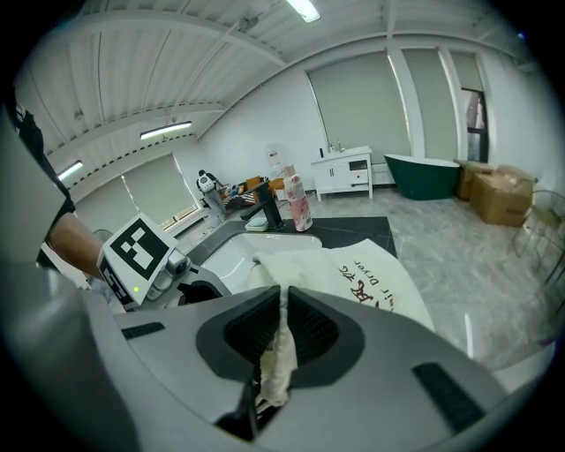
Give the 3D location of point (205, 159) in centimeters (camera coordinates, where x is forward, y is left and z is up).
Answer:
(413.7, 287.8, 232.1)

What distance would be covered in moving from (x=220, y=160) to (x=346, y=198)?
389.7 cm

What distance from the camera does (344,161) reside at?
6.204ft

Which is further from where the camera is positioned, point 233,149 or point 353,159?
point 233,149

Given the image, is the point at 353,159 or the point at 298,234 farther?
the point at 353,159

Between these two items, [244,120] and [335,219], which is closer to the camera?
[335,219]

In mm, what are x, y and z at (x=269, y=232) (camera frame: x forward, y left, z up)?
(511, 58, -36)

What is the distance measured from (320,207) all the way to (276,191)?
117.5cm

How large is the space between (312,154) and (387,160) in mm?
1446

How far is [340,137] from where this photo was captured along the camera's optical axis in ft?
7.08

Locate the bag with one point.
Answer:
(372, 277)

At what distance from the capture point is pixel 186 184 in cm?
383.8

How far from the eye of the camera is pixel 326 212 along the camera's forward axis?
2.07 meters

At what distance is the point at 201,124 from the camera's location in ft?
10.41

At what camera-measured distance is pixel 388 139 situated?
5.727 feet

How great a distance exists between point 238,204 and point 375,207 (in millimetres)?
3133

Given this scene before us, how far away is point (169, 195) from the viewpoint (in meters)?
3.45

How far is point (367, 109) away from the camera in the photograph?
1651 millimetres
